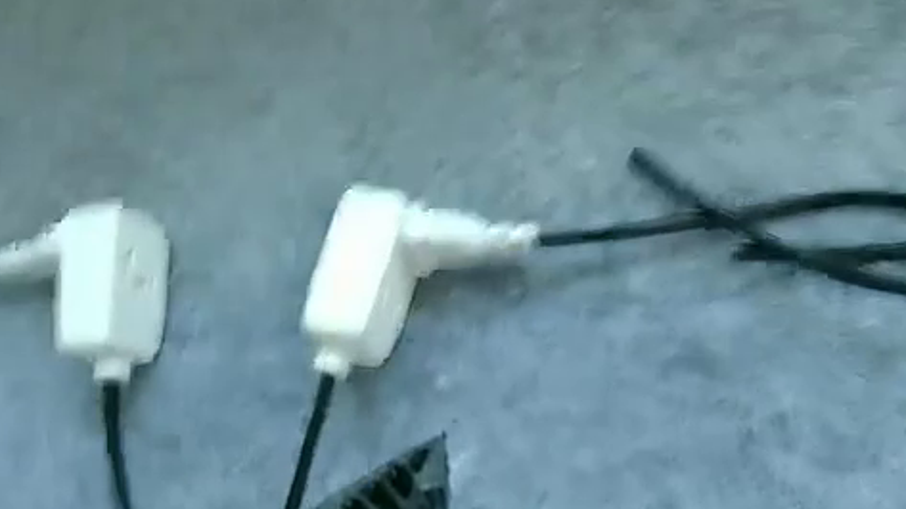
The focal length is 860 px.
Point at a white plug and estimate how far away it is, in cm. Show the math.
Pixel: (104, 255)
Edges: (52, 226), (160, 345)
Size in the image = √((160 − 52)² + (345 − 226)²) = 161 px
True size ≈ 5.1 cm
Distance = focal length × true size / size in the image = 860 × 5.1 / 161 = 27.2 cm
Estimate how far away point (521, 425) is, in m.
0.257
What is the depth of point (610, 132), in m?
0.277
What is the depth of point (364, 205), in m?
0.257
